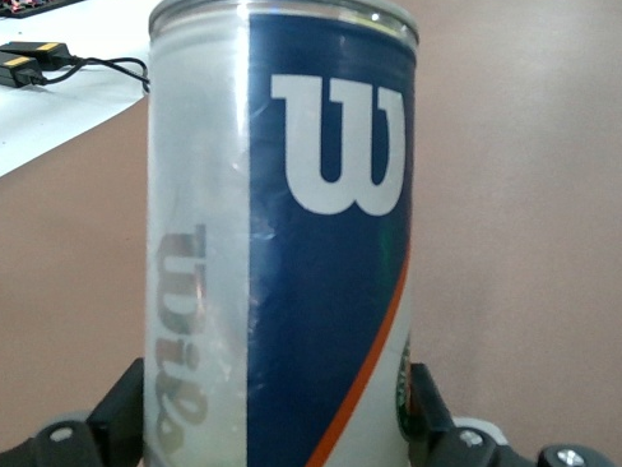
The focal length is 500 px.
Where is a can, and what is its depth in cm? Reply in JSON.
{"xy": [281, 170], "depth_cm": 10.4}
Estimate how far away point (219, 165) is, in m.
0.106
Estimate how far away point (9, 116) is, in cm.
60.2
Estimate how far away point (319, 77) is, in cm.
10.6
